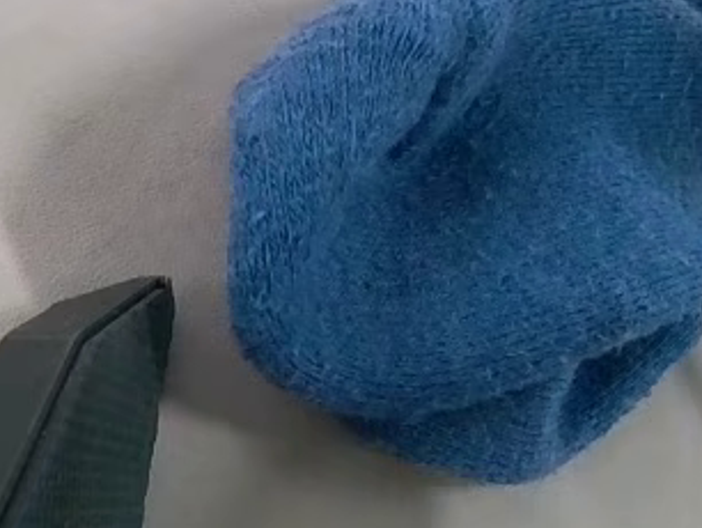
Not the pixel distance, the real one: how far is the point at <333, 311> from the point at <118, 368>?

Taking depth into account, the point at <333, 311> and the point at <118, 368> are 22 millimeters apart.

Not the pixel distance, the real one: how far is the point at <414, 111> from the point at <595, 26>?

Taking depth into account, the point at <414, 111> and the point at <595, 26> are 37 millimeters apart.

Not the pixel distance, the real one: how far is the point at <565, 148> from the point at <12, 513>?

Taking depth into account, the point at <565, 148> and the point at <12, 513> are 82 millimeters apart.

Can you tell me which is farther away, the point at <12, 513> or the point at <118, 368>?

Between the point at <12, 513> and the point at <118, 368>, the one lying at greater depth is the point at <118, 368>.

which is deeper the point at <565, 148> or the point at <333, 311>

Comparing how far the point at <565, 148> and the point at <333, 311> are from the camera, the farther is the point at <565, 148>.

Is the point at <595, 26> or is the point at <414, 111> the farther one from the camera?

Of the point at <595, 26> and the point at <414, 111>, the camera is farther from the point at <595, 26>.

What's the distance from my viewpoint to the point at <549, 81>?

The camera sees the point at <549, 81> at a depth of 118 millimeters.

